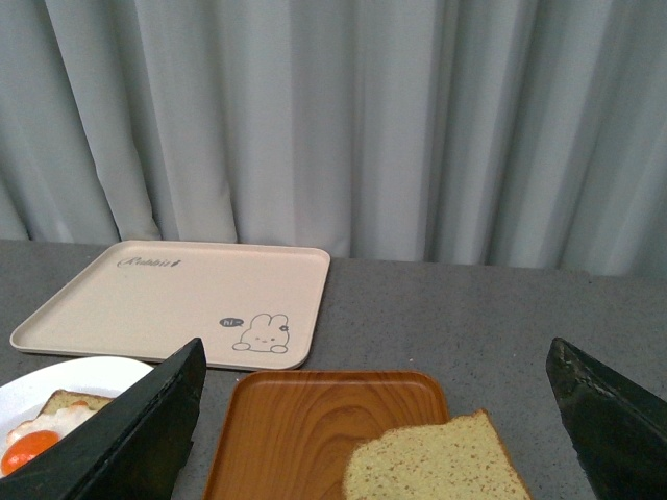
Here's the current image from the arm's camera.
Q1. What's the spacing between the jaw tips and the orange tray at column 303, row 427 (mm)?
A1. 345

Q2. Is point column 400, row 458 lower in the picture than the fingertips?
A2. yes

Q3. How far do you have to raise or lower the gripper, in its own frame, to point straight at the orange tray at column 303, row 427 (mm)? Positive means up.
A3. -283

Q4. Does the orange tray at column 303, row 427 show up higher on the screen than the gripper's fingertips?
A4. no

